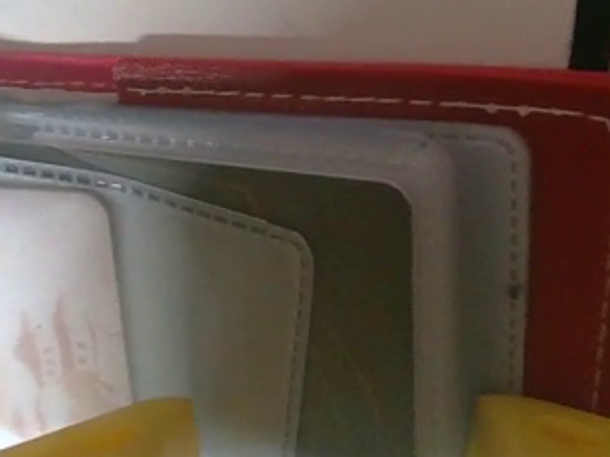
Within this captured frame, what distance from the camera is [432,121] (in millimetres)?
76

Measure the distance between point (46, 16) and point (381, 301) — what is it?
0.170 ft

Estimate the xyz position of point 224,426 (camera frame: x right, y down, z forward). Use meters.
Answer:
(-0.009, 0.023, 0.094)

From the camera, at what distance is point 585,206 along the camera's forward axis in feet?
0.244

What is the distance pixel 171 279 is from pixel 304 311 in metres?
0.016

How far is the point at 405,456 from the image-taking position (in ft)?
0.286

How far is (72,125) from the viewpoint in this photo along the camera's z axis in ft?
0.283

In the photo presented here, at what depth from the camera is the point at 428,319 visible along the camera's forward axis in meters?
0.080

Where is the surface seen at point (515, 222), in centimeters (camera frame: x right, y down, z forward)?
(2.0, -0.1, 7.6)

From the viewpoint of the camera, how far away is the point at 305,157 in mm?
77

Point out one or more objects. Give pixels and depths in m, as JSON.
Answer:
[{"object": "grey card", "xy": [361, 321], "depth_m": 0.082}]

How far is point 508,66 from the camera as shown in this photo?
0.076 metres

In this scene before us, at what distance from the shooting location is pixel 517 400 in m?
0.086

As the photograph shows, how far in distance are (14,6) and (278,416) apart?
0.188ft
